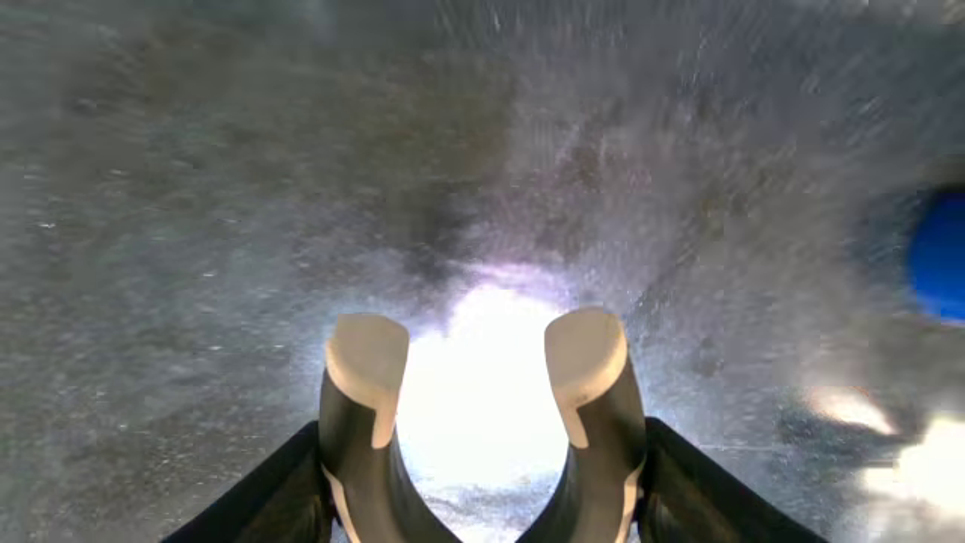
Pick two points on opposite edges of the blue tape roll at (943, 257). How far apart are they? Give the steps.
Physical size ~ 8.2 cm
Opposite edges: (935, 190), (935, 315)
Apparent size = 315 - 190 = 125 px
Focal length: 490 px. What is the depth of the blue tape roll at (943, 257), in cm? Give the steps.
Distance from the camera = focal length * physical size / apparent size = 490 * 8.2 / 125 = 32.1 cm
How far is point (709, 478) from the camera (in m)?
0.074
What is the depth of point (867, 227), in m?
0.312
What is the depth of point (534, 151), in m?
0.292
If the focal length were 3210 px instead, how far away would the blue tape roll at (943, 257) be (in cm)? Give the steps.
Distance from the camera = focal length * physical size / apparent size = 3210 * 8.2 / 125 = 210.6 cm
